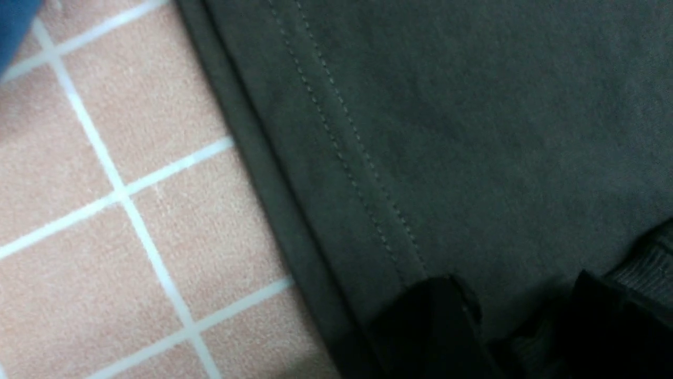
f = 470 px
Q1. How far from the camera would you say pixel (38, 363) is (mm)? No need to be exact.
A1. About 122 millimetres

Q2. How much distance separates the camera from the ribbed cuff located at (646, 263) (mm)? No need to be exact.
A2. About 120 millimetres

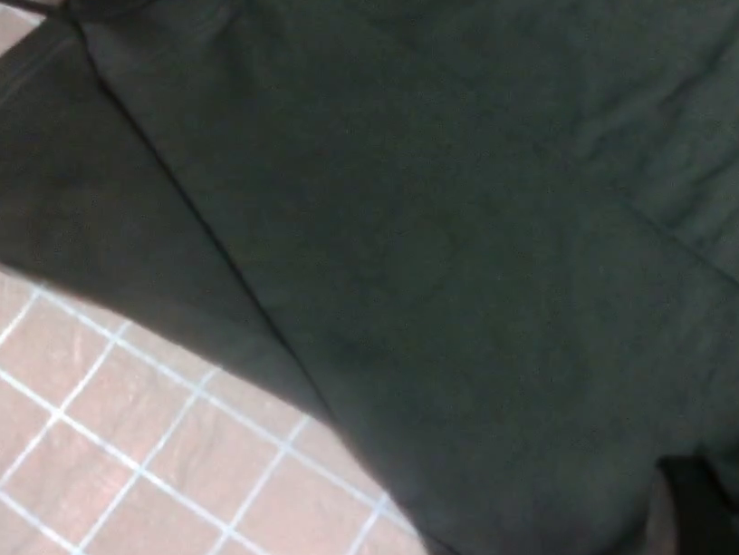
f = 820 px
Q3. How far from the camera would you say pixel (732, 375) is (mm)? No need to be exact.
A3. About 336 millimetres

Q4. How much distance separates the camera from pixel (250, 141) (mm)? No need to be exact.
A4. About 427 millimetres

